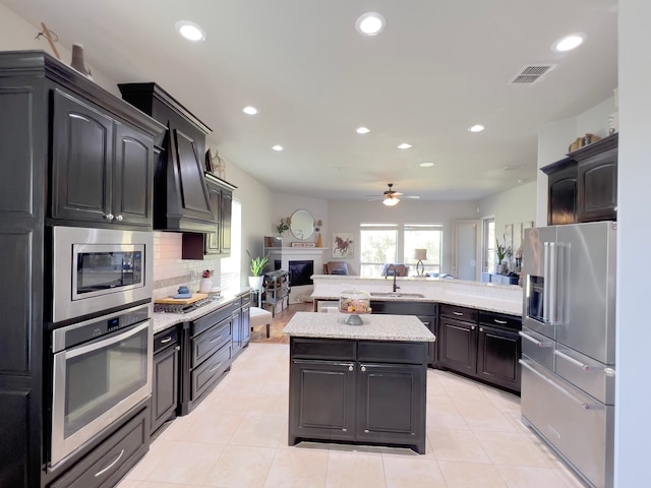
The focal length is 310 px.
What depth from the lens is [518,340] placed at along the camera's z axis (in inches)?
125

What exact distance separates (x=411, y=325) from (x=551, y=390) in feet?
3.76

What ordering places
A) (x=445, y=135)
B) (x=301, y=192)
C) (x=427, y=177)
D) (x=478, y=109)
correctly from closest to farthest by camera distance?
(x=478, y=109) → (x=445, y=135) → (x=427, y=177) → (x=301, y=192)

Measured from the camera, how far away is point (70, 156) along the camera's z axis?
1.57 metres

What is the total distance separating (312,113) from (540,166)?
2.54 metres

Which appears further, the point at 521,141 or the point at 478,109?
the point at 521,141

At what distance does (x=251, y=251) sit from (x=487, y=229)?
252 inches

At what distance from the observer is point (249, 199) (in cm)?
606

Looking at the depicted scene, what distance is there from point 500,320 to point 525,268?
77cm

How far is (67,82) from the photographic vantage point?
1540mm

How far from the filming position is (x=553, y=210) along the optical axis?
10.2 ft

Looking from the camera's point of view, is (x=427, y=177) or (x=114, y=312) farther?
(x=427, y=177)

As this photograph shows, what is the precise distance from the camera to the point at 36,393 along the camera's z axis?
4.83 feet

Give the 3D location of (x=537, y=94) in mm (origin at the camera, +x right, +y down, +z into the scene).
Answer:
(1818, -1286, 2664)

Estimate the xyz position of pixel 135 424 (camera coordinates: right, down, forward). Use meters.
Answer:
(-1.28, 1.22, 2.09)

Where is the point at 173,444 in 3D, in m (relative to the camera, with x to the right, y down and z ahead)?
(-1.18, 1.56, 2.42)

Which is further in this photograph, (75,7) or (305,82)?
(305,82)

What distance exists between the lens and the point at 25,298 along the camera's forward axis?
1.45 m

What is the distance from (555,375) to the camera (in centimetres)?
238

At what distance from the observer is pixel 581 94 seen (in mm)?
2654

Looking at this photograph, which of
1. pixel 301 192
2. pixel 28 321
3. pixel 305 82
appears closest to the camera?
pixel 28 321

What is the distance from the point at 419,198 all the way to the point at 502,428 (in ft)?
22.4

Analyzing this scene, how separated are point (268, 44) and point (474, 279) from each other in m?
8.71
